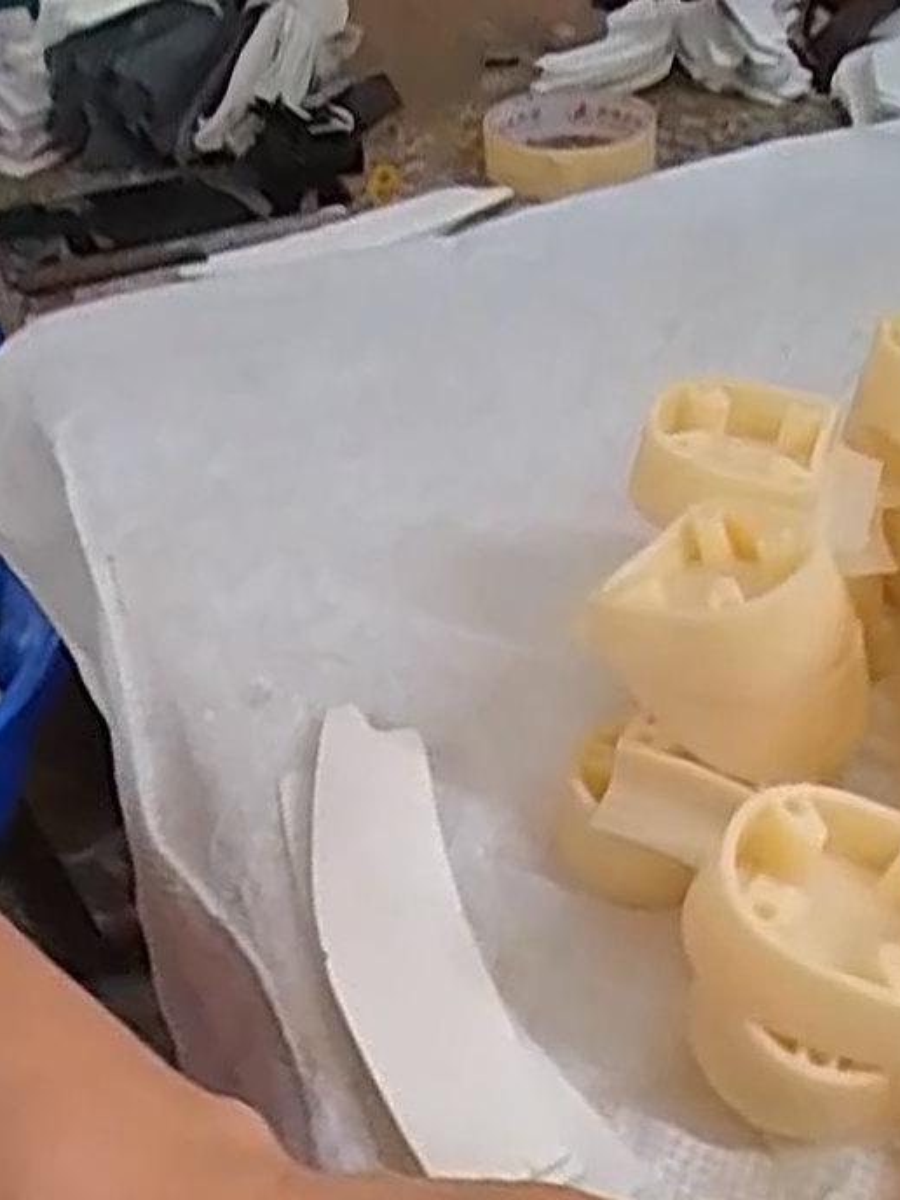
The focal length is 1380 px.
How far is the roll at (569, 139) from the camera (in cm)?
67.3
